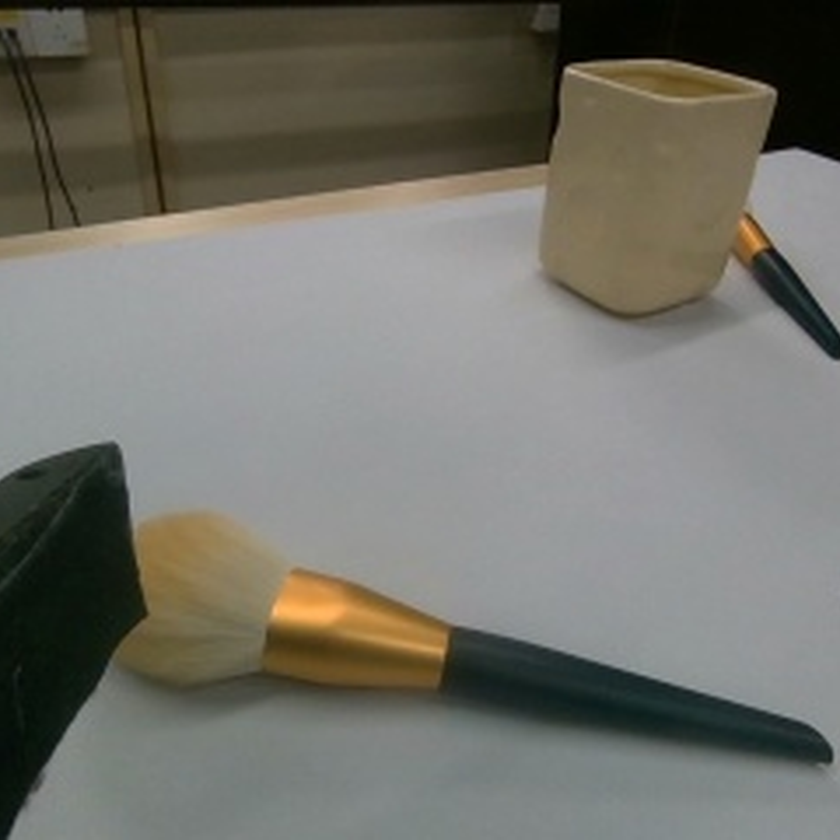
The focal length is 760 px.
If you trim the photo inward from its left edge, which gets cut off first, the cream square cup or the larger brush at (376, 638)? the larger brush
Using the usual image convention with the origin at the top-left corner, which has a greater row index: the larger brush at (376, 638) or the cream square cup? the larger brush
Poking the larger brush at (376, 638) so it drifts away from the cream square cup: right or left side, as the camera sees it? right
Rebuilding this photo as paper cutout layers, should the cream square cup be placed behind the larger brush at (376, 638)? yes
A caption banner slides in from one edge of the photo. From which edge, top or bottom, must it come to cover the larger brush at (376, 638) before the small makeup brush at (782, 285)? bottom
